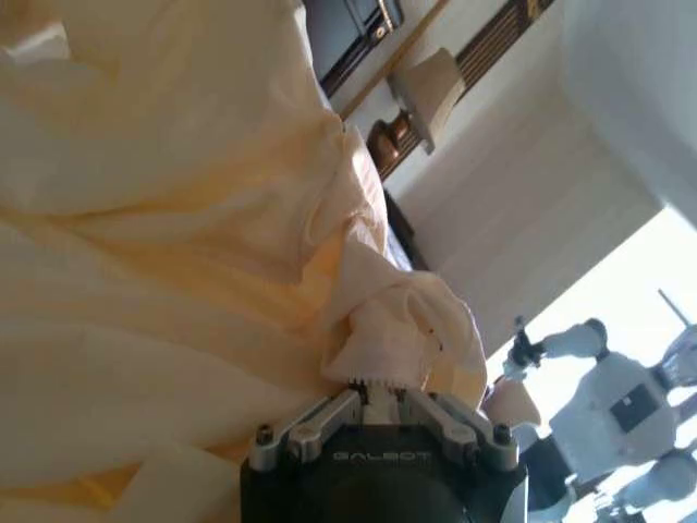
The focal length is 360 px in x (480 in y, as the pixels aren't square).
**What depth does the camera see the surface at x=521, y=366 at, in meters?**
It's about 1.322 m away.

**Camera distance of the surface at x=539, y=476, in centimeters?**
About 137.5 cm.

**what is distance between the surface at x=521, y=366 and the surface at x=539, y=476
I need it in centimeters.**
Close to 35.4 cm.

